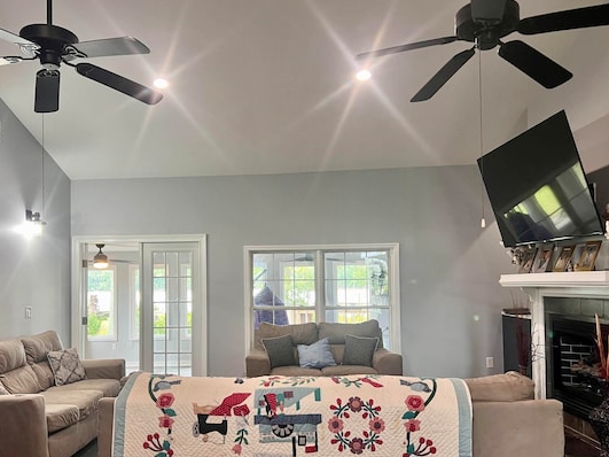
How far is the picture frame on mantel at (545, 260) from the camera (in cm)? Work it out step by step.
Edge pixels: (548, 244), (539, 273)
Physical span ≈ 27.7 cm
Apparent span = √((548 − 539)² + (273 − 244)²) = 30 px
Focal length ≈ 510 px
Distance = focal length × physical span / apparent span = 510 × 27.7 / 30 = 470.9 cm
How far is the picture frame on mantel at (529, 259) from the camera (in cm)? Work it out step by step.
Edge pixels: (531, 247), (525, 273)
Physical span ≈ 25.8 cm
Apparent span = √((531 − 525)² + (273 − 247)²) = 27 px
Distance = focal length × physical span / apparent span = 510 × 25.8 / 27 = 487.3 cm
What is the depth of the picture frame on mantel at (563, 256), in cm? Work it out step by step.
Edge pixels: (567, 245), (559, 272)
Physical span ≈ 24.0 cm
Apparent span = √((567 − 559)² + (272 − 245)²) = 28 px
Distance = focal length × physical span / apparent span = 510 × 24.0 / 28 = 437.1 cm
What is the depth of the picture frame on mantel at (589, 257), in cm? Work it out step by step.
Edge pixels: (592, 241), (583, 271)
Physical span ≈ 24.4 cm
Apparent span = √((592 − 583)² + (271 − 241)²) = 31 px
Distance = focal length × physical span / apparent span = 510 × 24.4 / 31 = 401.4 cm
